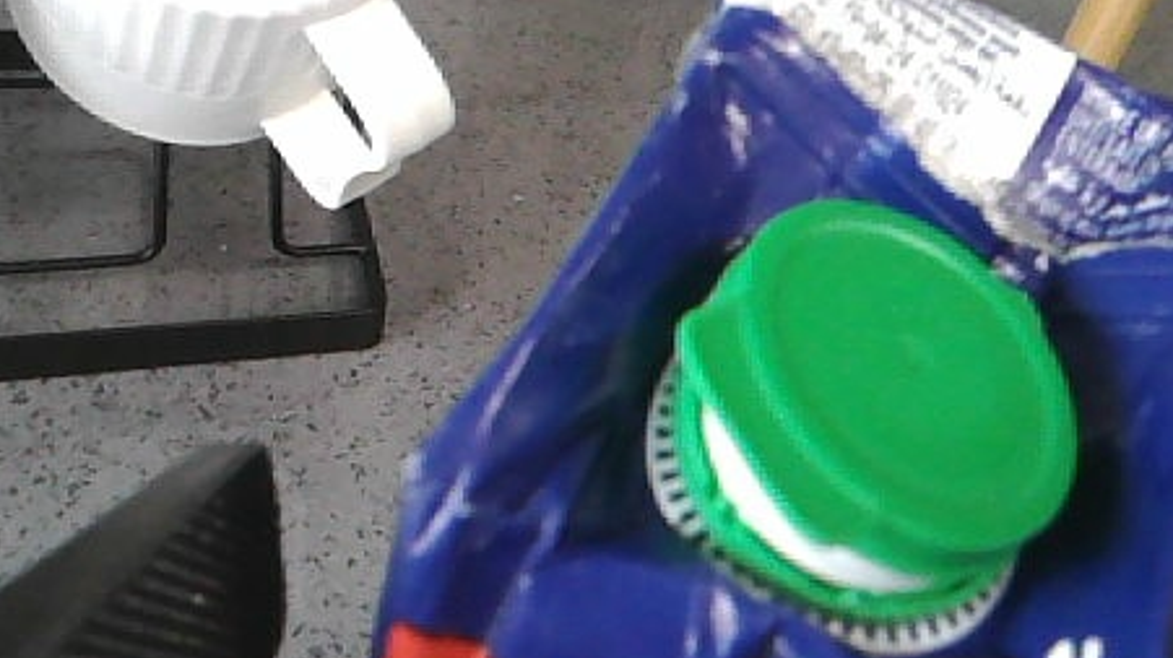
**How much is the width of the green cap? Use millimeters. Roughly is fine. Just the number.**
28

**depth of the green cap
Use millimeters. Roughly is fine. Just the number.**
93

